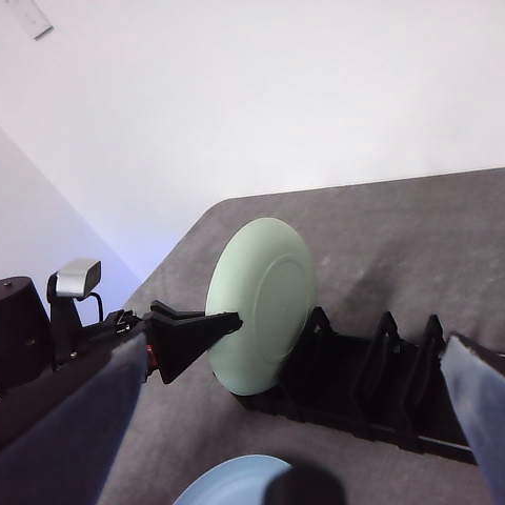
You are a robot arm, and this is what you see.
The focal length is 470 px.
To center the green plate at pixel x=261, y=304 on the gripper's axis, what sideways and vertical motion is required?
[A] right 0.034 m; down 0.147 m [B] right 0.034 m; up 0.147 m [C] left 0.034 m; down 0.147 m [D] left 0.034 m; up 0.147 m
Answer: [C] left 0.034 m; down 0.147 m
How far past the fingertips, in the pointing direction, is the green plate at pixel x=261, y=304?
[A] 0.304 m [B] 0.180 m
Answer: [A] 0.304 m
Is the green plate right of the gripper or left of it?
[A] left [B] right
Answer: [A] left
